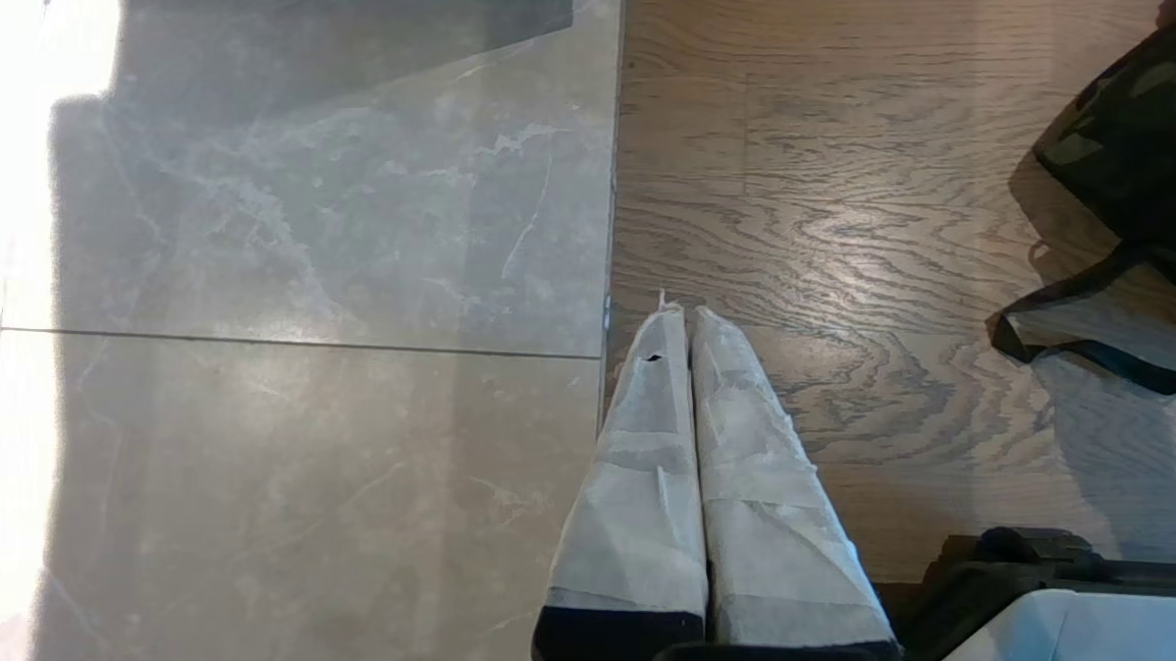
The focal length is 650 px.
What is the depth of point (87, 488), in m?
0.585
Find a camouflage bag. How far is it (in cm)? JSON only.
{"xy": [1159, 143], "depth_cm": 50.0}
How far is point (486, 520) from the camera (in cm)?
57.5
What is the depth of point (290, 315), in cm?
59.6
